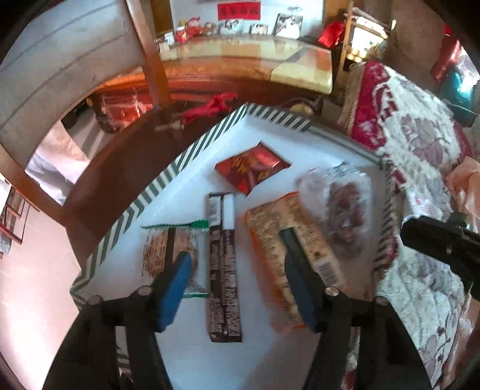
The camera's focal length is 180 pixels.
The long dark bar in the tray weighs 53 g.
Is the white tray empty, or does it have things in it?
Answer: The tray has several packaged items in it.
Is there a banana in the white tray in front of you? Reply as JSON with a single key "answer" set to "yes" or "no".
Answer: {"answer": "no"}
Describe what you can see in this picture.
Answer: A white tray with a striped rim holds several packaged items, including a long dark bar and a red packet, with black gripper fingers in the foreground, patterned fabric to the right and wooden furniture behind.
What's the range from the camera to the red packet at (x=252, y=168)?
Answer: Depth: 7.0 inches.
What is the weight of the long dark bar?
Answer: 53 g
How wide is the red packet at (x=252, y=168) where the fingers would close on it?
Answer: Something like 1.5 inches.
